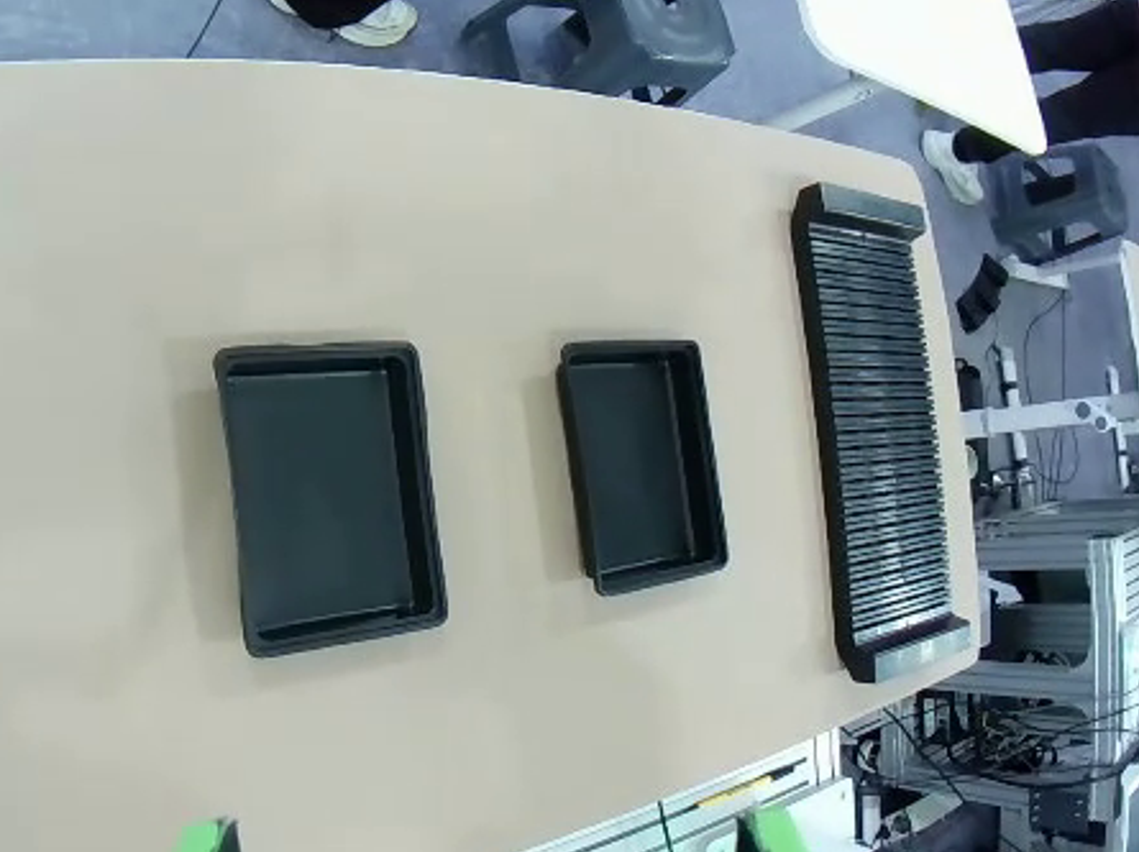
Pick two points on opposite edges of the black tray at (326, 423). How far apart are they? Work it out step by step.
Real size ≈ 19.0 cm
Opposite edges: (314, 347), (347, 642)
Size in the image = √((347 - 314)² + (642 - 347)²) = 297 px
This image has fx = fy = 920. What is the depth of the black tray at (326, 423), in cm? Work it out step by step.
Distance from the camera = focal length · real size / size in the image = 920 · 19.0 / 297 = 58.9 cm
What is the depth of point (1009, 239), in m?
2.616
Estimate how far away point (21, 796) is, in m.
0.500
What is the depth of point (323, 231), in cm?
59.9
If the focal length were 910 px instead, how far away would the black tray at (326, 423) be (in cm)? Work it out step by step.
Distance from the camera = focal length · real size / size in the image = 910 · 19.0 / 297 = 58.2 cm
